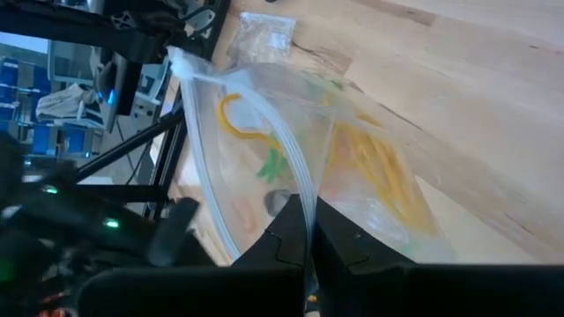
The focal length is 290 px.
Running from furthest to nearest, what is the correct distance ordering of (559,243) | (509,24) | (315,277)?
1. (509,24)
2. (559,243)
3. (315,277)

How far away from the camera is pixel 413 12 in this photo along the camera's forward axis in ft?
0.904

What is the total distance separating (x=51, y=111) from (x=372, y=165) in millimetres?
3830

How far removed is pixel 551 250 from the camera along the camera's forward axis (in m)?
0.195

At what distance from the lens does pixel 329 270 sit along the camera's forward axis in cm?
7.3

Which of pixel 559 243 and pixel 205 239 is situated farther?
pixel 205 239

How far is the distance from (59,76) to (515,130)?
2.195 metres

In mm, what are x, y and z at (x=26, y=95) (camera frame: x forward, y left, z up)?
(3880, 3478, 863)

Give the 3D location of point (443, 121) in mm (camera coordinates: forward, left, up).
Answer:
(251, -144, 33)

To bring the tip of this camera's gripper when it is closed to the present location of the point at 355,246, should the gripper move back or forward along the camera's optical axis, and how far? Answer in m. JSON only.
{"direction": "back", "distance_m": 0.042}

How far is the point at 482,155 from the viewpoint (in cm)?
22.7

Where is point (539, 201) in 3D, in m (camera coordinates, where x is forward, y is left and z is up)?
(0.200, -0.184, -0.030)

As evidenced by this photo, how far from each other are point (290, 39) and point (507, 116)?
0.285 meters

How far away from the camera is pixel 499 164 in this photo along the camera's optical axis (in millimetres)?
219

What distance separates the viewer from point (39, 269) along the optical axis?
220 millimetres

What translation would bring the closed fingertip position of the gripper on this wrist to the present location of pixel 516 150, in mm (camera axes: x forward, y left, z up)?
(102, -166, 25)

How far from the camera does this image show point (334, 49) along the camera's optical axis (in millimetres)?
347

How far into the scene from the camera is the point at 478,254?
22.5 centimetres

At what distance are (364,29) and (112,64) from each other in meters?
0.838

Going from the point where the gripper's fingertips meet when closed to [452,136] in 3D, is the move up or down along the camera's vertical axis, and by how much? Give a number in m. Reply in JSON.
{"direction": "up", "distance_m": 0.038}

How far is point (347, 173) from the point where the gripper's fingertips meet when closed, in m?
0.218

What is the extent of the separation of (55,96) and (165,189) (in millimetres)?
3323

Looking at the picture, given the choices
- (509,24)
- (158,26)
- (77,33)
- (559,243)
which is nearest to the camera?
(559,243)

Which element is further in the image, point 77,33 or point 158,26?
point 158,26

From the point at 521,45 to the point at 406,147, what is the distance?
114 millimetres

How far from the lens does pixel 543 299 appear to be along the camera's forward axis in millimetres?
36

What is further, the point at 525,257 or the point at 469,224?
the point at 469,224
